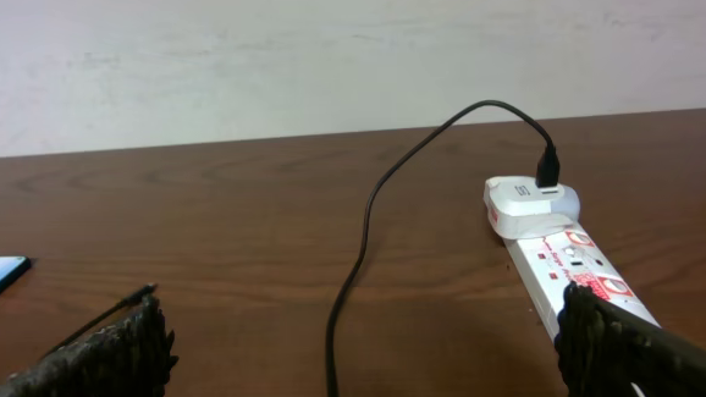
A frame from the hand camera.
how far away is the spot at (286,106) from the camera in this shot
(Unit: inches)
23.7 inches.

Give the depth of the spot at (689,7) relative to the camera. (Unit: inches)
20.4 inches.

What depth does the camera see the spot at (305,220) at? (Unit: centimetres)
43.1 centimetres.

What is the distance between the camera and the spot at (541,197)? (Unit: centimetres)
32.4 centimetres.

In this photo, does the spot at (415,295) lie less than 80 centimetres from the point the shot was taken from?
Yes.

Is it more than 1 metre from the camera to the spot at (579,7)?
No.

